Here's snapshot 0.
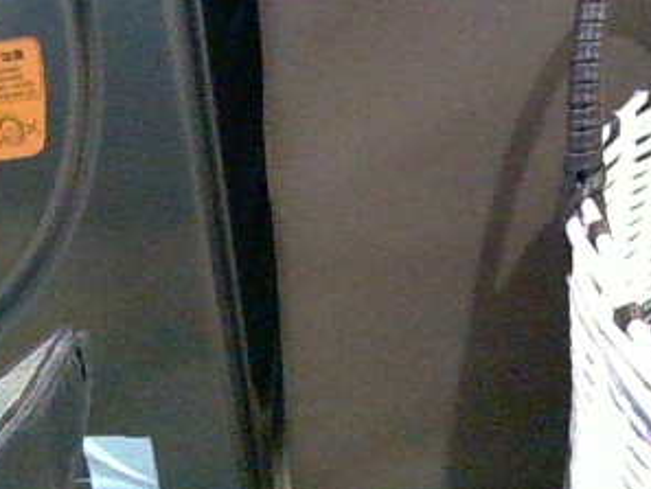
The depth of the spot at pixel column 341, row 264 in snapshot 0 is 0.484 m.
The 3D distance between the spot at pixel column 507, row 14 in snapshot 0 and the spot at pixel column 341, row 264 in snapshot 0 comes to 0.167 m.
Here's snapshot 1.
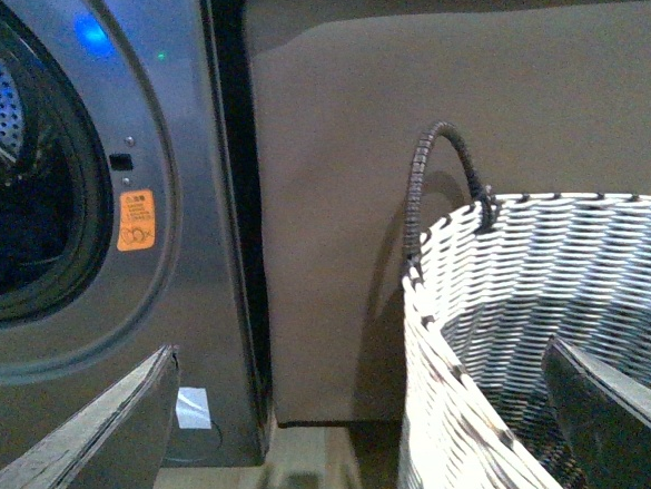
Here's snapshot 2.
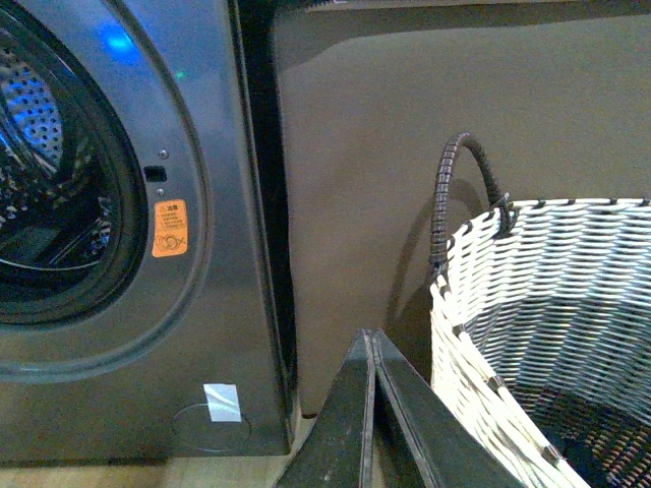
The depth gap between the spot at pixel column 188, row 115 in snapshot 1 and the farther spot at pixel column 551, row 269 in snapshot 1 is 0.095 m.
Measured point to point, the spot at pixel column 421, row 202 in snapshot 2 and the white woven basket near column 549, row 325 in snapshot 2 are 0.230 m apart.
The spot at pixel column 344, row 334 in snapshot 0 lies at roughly 0.516 m from the camera.
